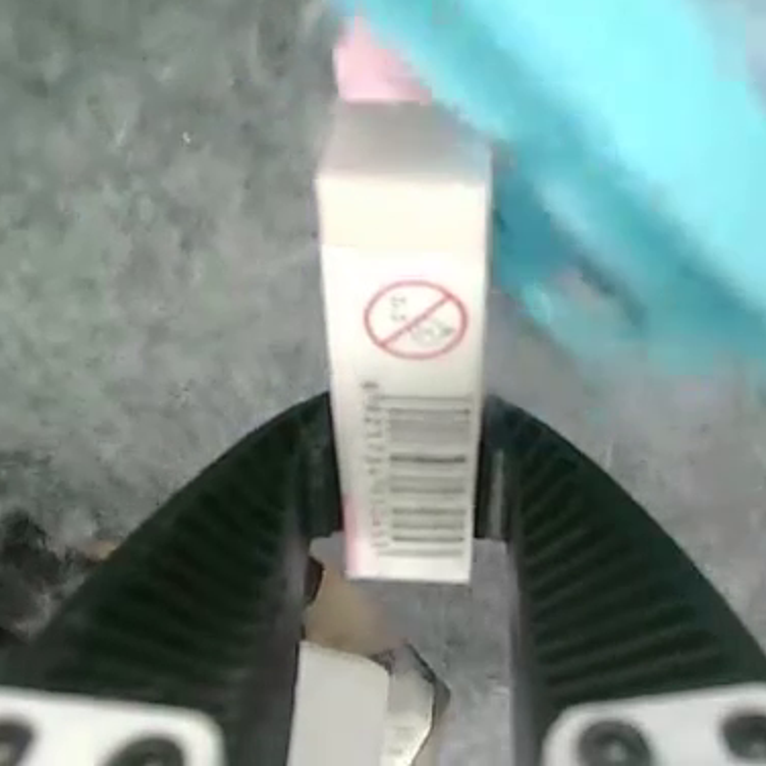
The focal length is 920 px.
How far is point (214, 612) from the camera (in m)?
0.089
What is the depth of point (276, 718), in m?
0.089
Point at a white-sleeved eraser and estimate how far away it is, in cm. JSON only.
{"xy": [406, 379], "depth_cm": 10.8}
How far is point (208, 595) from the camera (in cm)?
9.1
